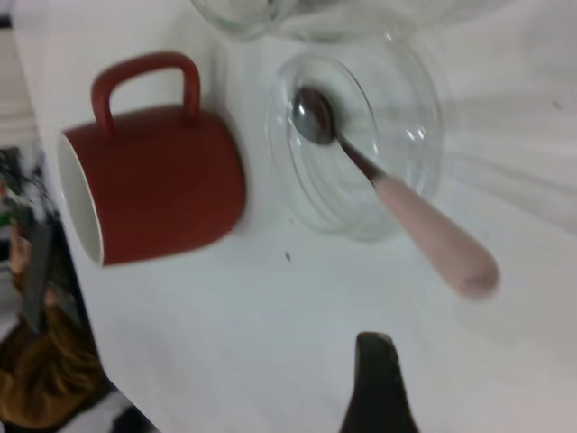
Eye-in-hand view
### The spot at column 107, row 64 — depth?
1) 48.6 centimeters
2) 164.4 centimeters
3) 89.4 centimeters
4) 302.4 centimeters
1) 48.6 centimeters

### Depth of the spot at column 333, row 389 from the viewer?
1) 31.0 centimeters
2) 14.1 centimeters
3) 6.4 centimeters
1) 31.0 centimeters

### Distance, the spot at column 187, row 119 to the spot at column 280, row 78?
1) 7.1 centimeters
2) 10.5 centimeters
1) 7.1 centimeters

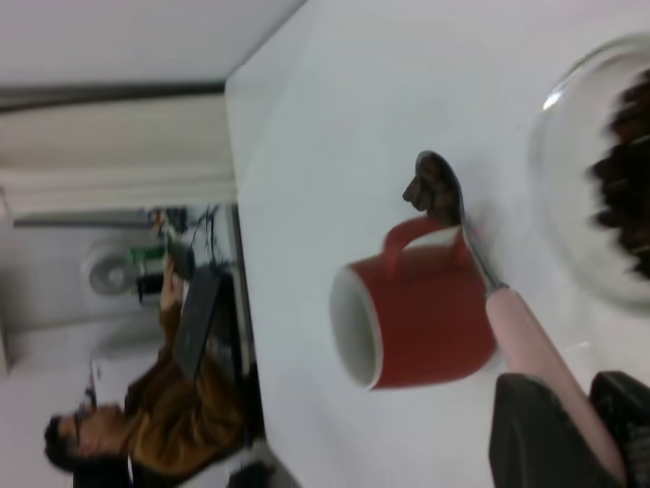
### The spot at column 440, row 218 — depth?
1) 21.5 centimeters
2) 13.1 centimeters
1) 21.5 centimeters

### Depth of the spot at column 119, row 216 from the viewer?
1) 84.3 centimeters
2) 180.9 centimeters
2) 180.9 centimeters

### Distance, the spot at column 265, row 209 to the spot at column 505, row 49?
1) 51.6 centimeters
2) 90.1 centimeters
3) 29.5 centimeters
1) 51.6 centimeters

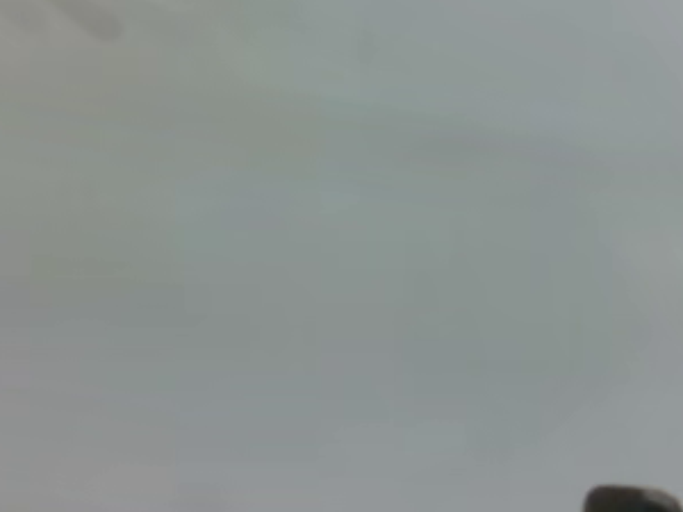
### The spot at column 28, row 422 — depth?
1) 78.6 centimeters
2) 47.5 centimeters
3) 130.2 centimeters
2) 47.5 centimeters

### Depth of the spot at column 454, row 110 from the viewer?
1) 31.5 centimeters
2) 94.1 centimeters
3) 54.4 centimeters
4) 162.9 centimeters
3) 54.4 centimeters

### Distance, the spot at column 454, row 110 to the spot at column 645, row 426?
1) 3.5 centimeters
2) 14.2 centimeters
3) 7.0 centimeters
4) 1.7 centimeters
2) 14.2 centimeters

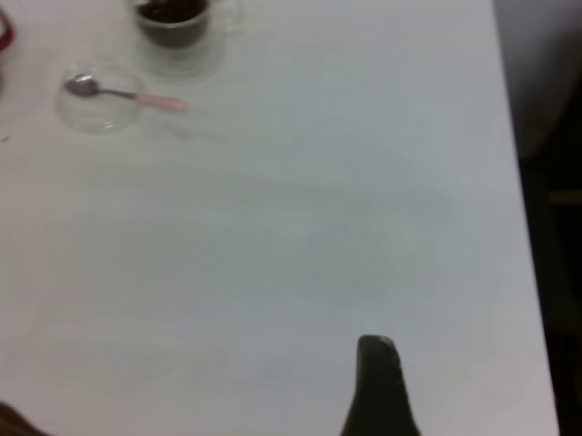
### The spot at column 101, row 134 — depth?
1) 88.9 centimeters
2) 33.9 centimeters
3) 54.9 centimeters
3) 54.9 centimeters

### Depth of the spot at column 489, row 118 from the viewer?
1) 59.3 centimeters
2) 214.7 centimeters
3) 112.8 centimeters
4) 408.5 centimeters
1) 59.3 centimeters

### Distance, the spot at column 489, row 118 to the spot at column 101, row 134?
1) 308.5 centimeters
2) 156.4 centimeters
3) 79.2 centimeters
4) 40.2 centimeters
4) 40.2 centimeters

